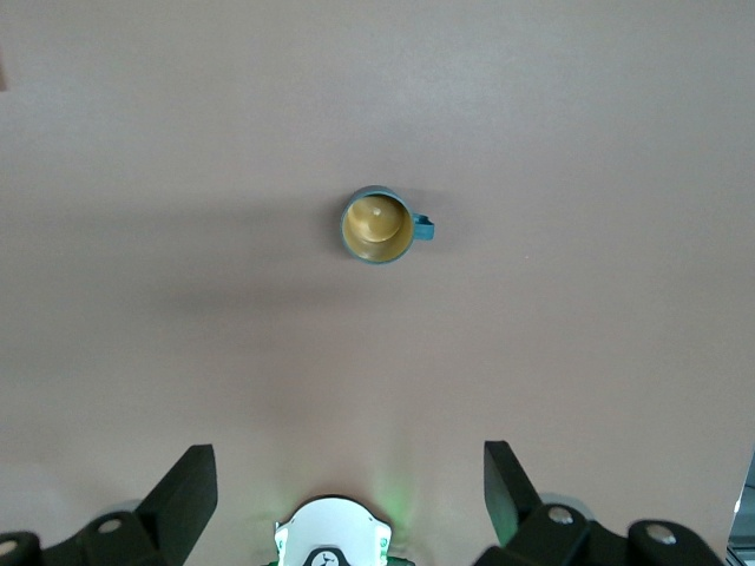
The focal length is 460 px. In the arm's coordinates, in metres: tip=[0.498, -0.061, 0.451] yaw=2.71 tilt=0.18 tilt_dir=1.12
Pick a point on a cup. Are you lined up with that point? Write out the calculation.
Cup: at (381, 226)
Spot straight below the gripper: (369, 230)
Offset right in the picture ≈ 0.016 m
Offset up in the picture ≈ 0.004 m
Picture right, in the arm's axes = (cos(yaw), sin(yaw)) = (cos(2.71), sin(2.71)) = (-0.908, 0.418)
Picture up, in the arm's axes = (-sin(yaw), cos(yaw)) = (-0.418, -0.908)
Move = offset right × picture right + offset up × picture up = 0.016 × (-0.908, 0.418) + 0.004 × (-0.418, -0.908) = (-0.016, 0.003) m
New position = tip + move = (0.498, -0.061) + (-0.016, 0.003) = (0.482, -0.058) m
Distance to move = √((-0.016)² + 0.003²) = 0.016 m
Lined up (within 0.02 m)? 0.016 < 0.02, so yes
